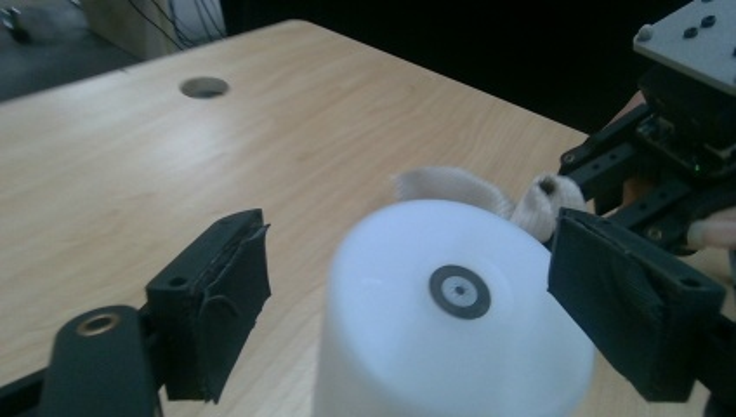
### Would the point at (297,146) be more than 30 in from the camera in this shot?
No

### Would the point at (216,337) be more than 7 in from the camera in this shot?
No

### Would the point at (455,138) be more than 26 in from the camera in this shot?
No

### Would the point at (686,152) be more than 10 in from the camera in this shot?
No

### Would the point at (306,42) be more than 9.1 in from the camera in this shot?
Yes

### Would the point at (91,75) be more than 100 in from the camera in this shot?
No

